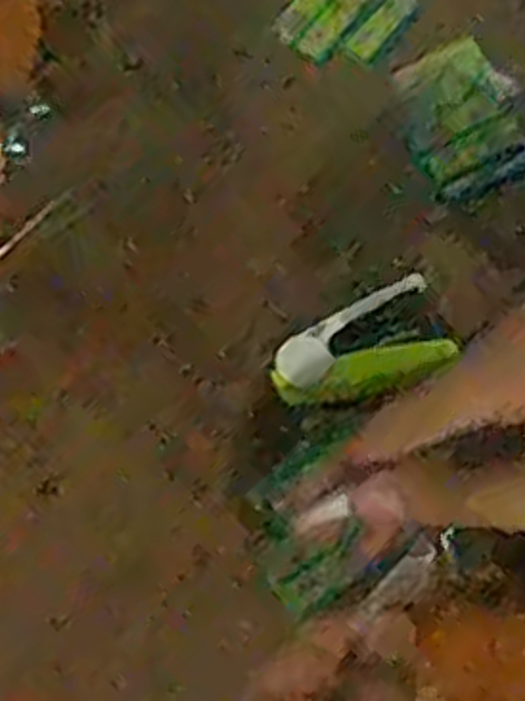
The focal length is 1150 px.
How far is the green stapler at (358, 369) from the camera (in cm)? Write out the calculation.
Endpoints: (269, 368), (426, 286)
True span ≈ 8.4 cm
Span in pixels = √((426 - 269)² + (368 - 286)²) = 177 px
Depth = focal length × true span / span in pixels = 1150 × 8.4 / 177 = 54.6 cm
